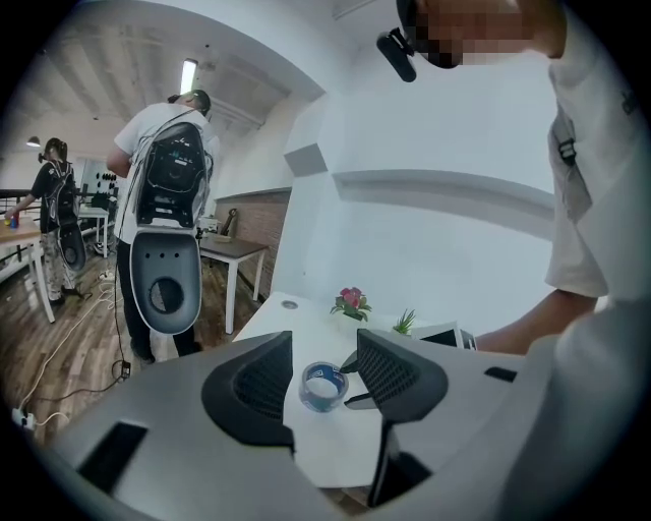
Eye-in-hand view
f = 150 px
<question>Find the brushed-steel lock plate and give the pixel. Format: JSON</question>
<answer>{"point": null}</answer>
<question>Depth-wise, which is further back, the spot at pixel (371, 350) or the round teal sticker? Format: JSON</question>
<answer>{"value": null}</answer>
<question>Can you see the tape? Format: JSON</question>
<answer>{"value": true}</answer>
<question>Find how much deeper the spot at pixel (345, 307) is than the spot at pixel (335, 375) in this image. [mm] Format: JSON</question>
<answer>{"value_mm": 195}</answer>
